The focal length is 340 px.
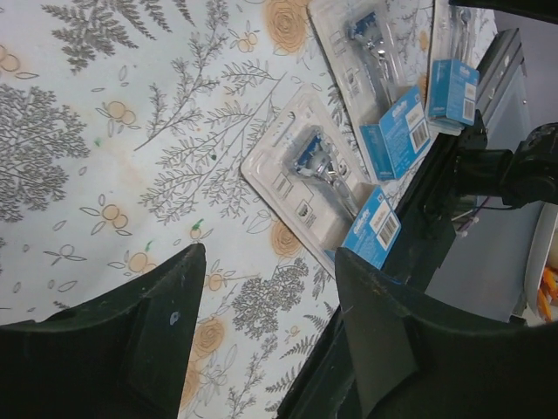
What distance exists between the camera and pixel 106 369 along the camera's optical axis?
0.06 metres

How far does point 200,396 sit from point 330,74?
29.0cm

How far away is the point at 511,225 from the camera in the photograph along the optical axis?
26.11 inches

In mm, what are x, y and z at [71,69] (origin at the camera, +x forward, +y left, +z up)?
(184, 109, 78)

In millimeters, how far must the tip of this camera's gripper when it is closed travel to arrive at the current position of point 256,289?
141

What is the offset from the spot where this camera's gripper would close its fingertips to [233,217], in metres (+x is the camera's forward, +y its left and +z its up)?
(0.111, 0.028, 0.014)

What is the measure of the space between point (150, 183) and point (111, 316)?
158 mm

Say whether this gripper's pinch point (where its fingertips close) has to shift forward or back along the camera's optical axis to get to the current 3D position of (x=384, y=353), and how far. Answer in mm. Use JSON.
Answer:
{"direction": "back", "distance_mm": 63}

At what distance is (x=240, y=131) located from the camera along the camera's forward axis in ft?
0.84

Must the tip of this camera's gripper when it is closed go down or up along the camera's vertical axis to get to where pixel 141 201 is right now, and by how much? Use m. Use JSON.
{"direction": "up", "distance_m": 0.025}

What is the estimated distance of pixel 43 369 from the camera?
51 millimetres

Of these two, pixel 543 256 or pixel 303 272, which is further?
pixel 543 256

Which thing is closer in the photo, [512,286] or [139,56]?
[139,56]

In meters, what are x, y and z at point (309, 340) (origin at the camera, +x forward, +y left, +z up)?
(0.329, -0.036, -0.124)

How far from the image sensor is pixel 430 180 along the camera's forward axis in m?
0.43

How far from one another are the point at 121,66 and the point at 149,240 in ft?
0.35

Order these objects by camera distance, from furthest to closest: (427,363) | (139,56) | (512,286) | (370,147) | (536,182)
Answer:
(512,286) → (536,182) → (370,147) → (139,56) → (427,363)

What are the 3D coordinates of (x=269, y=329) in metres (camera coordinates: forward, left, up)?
(0.296, 0.002, -0.101)

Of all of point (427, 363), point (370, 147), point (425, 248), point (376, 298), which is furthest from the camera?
point (425, 248)

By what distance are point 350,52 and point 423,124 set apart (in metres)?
0.12

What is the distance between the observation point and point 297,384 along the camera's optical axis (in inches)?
12.87

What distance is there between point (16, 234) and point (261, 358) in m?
0.20

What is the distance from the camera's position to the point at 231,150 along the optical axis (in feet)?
0.83

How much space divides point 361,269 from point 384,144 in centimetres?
25.1

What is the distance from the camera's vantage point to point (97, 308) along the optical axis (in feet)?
0.26

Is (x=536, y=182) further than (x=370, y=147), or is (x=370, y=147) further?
(x=536, y=182)

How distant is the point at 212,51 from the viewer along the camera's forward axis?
0.768 feet
